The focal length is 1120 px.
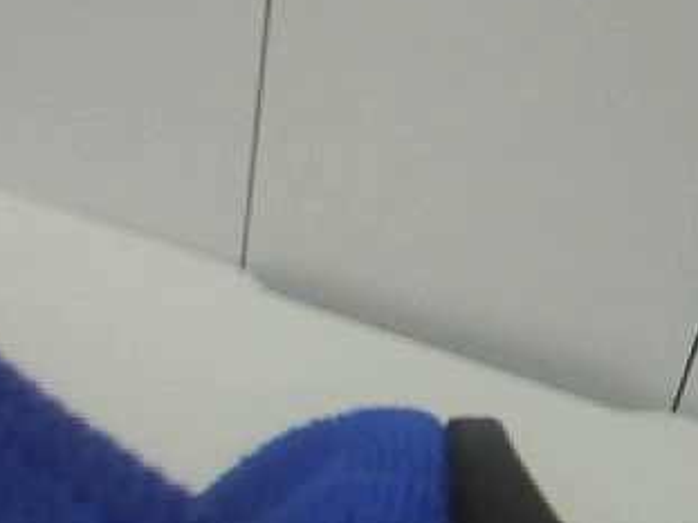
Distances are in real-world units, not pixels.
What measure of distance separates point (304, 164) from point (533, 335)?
0.176 m

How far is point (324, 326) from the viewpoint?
0.726m

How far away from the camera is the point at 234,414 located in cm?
65.0

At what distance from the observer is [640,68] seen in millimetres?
580

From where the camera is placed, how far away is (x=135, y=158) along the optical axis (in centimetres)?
74.1

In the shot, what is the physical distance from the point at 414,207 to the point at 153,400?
18.8cm

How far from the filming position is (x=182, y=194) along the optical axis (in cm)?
73.9

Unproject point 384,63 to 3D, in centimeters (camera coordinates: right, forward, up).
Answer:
(2.0, 63.8, 11.3)

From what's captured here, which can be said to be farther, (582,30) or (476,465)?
(582,30)

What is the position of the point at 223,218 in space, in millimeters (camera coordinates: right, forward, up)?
(-81, 736, 28)

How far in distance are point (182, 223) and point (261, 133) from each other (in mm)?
96

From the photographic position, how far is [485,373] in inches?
27.52

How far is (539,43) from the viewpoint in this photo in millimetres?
596

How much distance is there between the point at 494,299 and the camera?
686mm

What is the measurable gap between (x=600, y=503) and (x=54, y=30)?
0.437 meters

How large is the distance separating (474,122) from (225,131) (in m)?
0.164

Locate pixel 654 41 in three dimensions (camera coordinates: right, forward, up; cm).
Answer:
(15.9, 57.1, 11.4)

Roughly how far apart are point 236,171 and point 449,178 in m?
0.142

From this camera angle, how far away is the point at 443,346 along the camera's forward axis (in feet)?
2.350

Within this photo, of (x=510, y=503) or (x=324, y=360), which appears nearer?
(x=510, y=503)

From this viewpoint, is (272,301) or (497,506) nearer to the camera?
(497,506)
